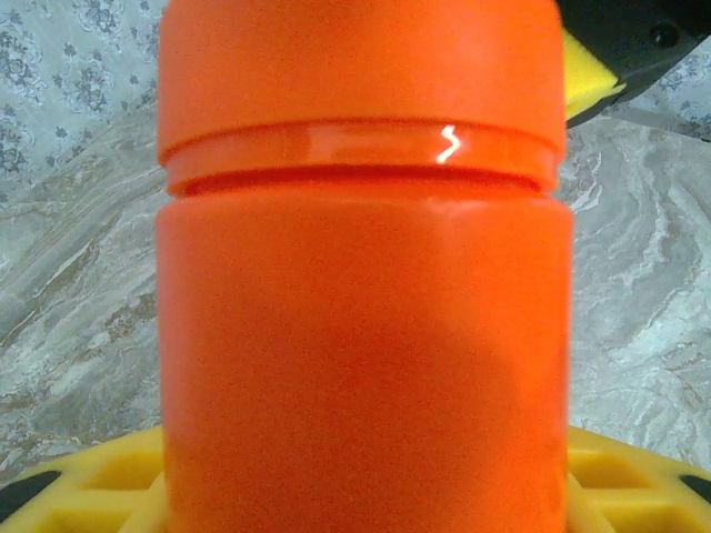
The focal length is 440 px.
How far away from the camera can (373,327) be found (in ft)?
0.153

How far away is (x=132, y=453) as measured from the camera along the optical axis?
0.225 feet

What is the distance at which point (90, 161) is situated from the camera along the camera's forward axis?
47.3 centimetres

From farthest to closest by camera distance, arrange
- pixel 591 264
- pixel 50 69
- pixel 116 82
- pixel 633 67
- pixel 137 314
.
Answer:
pixel 116 82 > pixel 50 69 > pixel 591 264 > pixel 137 314 > pixel 633 67

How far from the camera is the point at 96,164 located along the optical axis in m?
0.471

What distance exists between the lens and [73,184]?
45.2 cm

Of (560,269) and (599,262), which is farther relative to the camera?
(599,262)

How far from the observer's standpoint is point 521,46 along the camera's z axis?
51mm

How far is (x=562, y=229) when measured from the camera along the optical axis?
0.056 m

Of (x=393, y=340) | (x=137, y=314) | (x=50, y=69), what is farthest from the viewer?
(x=50, y=69)

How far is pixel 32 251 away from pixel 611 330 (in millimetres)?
516

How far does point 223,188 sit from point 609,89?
0.272ft

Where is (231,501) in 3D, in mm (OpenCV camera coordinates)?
(-15, 28, 51)

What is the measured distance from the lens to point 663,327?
35.4cm

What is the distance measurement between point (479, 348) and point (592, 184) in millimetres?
475

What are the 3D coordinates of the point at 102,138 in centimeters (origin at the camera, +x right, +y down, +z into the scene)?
(-29.7, -14.9, 49.7)

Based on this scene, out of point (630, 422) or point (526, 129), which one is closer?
point (526, 129)

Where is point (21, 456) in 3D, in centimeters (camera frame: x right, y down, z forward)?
(-23.2, 13.0, 29.5)

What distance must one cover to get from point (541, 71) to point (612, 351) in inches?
13.79

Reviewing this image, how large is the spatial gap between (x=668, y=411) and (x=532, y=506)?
0.337 m

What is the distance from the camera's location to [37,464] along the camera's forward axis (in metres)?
0.292

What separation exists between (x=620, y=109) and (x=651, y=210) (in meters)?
0.218

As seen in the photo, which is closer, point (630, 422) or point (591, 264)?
point (630, 422)
